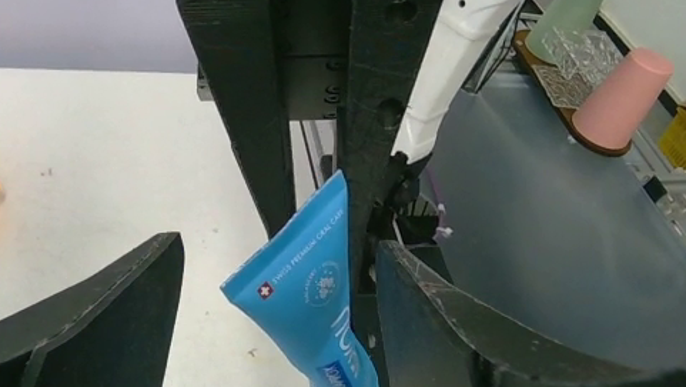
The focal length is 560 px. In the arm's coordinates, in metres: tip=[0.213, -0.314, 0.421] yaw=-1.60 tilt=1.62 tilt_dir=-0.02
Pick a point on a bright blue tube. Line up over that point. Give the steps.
Bright blue tube: at (290, 286)
Going straight down, the gripper lands at: (276, 249)
Gap right in the image ≈ 0.005 m
Gap up in the image ≈ -0.007 m
Image right, in the arm's axes = (cos(yaw), sin(yaw)) = (cos(-1.60), sin(-1.60)) = (-0.029, -1.000)
Image up, in the arm's axes = (-sin(yaw), cos(yaw)) = (1.000, -0.029)
Move = gap right * image right + gap up * image up = 0.005 * (-0.029, -1.000) + (-0.007) * (1.000, -0.029) = (-0.007, -0.005) m
Target = tip + move = (0.213, -0.314) + (-0.007, -0.005) = (0.206, -0.319) m
Distance to move = sqrt((-0.007)^2 + (-0.005)^2) = 0.009 m
Lined up to begin with (within 0.02 m)? 0.009 < 0.02, so yes
